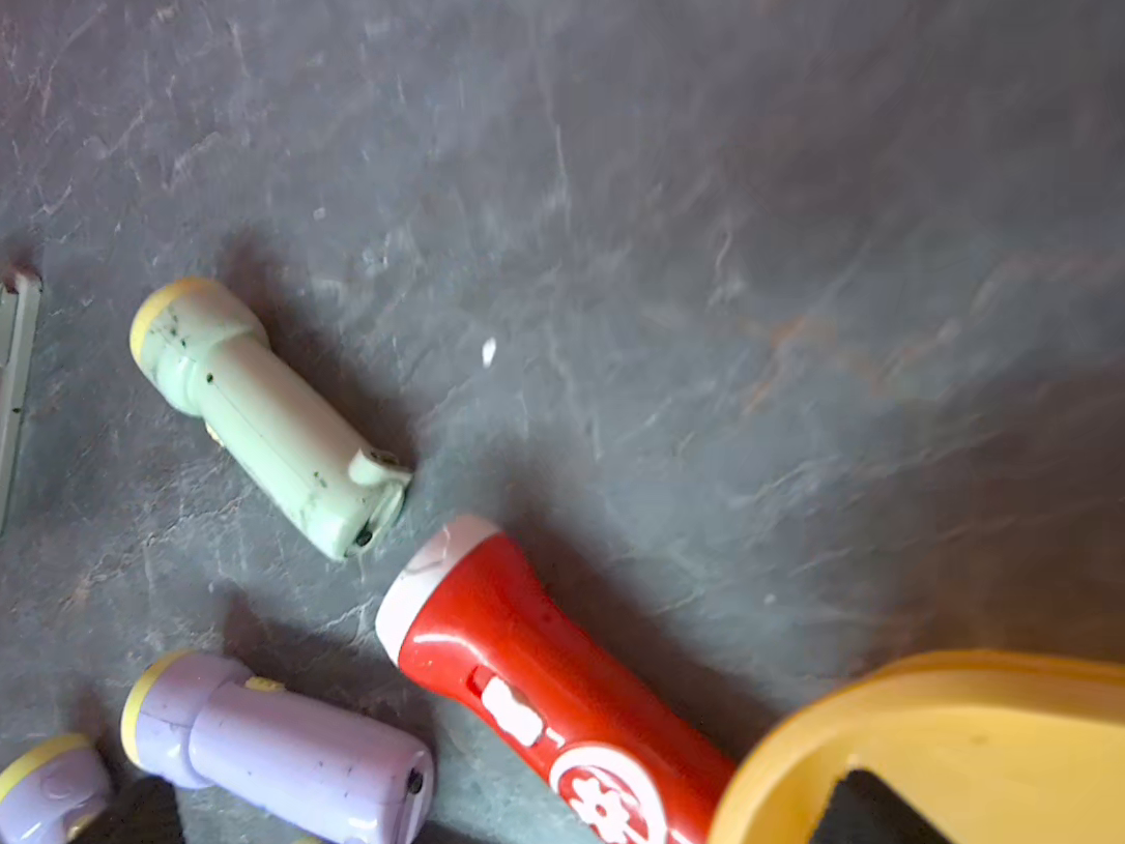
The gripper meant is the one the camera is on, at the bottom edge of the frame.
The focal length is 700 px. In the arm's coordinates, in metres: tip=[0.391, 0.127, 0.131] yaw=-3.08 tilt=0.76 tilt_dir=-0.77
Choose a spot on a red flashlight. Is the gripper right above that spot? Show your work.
Red flashlight: at (474, 631)
Spot straight below the gripper: (728, 651)
Offset right in the picture ~ -0.056 m
Offset up in the picture ~ 0.006 m
Picture right, in the arm's axes = (cos(yaw), sin(yaw)) = (cos(-3.08), sin(-3.08)) = (-0.998, -0.062)
Picture up, in the arm's axes = (-sin(yaw), cos(yaw)) = (0.062, -0.998)
Move = offset right * picture right + offset up * picture up = -0.056 * (-0.998, -0.062) + 0.006 * (0.062, -0.998) = (0.056, -0.003) m
Target = tip + move = (0.391, 0.127) + (0.056, -0.003) = (0.447, 0.124) m
Distance to move = sqrt(0.056**2 + (-0.003)**2) = 0.056 m
Lined up (within 0.02 m)? 0.056 >= 0.02, so no
